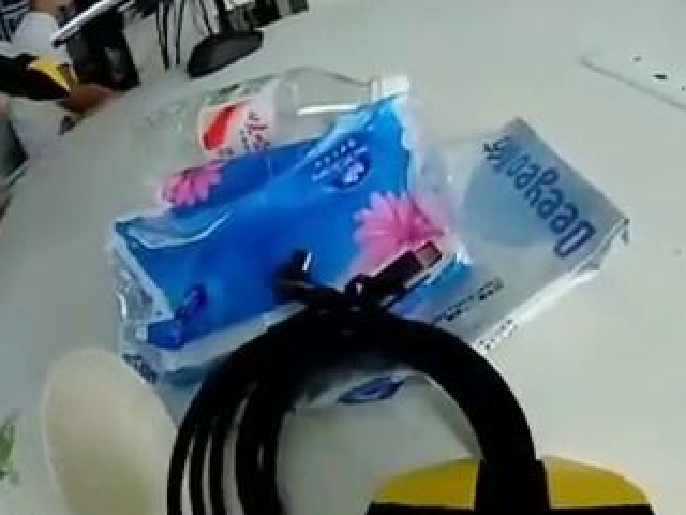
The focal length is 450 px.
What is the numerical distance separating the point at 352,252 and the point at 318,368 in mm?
45

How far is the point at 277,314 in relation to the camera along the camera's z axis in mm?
168

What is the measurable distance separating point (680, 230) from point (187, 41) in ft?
5.919

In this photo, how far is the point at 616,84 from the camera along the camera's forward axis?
0.251 meters

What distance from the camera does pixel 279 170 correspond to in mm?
173

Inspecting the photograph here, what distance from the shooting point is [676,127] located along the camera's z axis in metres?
0.202

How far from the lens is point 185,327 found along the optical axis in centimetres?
17.6

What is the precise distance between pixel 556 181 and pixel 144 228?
0.169m

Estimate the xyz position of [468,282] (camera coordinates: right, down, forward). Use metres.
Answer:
(0.043, 0.009, 0.153)

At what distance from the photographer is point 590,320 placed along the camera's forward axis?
14.1 centimetres

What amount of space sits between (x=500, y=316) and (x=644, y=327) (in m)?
0.054

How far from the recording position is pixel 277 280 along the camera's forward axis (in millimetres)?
169

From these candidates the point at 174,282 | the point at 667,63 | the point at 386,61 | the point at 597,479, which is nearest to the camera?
the point at 597,479

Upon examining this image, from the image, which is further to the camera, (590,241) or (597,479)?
(590,241)

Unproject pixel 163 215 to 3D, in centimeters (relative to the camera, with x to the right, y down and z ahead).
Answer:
(-8.4, -1.8, 19.7)

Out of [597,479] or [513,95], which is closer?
[597,479]

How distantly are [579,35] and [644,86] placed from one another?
0.120 metres

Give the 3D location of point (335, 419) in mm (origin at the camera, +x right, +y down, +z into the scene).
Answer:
(-5, 54, 148)

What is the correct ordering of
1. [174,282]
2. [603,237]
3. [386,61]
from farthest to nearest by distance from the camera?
[386,61] → [174,282] → [603,237]

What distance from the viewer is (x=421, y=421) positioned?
137mm

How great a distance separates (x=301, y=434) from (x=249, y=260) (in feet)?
0.219

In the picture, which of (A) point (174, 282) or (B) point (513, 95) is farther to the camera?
(B) point (513, 95)

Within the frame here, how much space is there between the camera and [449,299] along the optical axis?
15.2 centimetres
